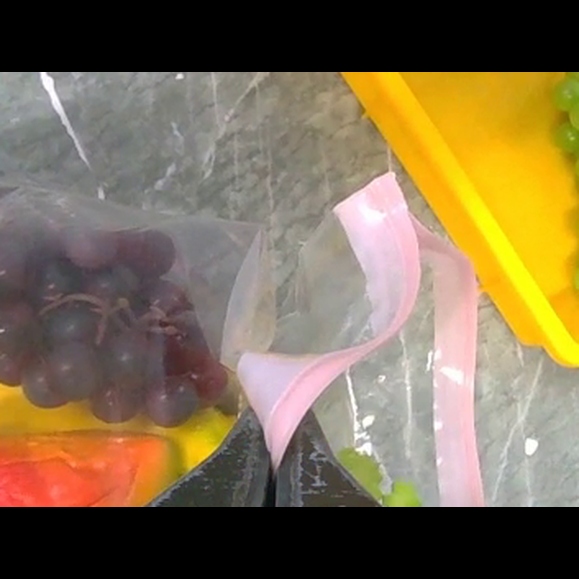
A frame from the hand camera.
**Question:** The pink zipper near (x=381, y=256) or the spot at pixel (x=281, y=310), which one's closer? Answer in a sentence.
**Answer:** That's the pink zipper near (x=381, y=256).

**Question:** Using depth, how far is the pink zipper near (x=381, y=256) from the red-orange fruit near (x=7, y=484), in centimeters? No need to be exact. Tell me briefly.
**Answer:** Looks like 16 cm.

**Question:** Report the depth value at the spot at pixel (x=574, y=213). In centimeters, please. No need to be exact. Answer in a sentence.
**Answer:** It's 45 cm away.

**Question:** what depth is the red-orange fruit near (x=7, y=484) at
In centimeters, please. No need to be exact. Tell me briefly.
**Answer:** Depth: 24 cm.

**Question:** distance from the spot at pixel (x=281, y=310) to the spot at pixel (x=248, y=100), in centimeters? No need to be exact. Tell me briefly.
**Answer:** 13 cm or so.

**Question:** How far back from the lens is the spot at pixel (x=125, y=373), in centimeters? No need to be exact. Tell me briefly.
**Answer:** 26 cm, roughly.

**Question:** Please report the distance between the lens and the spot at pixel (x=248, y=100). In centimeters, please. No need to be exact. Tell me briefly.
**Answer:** Roughly 42 cm.

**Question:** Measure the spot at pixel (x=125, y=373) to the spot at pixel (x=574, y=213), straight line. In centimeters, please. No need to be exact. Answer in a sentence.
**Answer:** I'd say 32 cm.

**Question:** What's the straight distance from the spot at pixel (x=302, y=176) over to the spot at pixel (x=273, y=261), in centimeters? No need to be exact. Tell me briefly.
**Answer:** Straight line: 6 cm.

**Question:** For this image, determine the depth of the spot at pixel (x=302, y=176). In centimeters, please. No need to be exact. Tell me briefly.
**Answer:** 42 cm or so.

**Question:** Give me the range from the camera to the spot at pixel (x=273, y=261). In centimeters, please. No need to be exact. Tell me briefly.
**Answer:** 41 cm or so.

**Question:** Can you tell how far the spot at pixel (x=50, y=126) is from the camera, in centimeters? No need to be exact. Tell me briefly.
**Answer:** Looks like 40 cm.

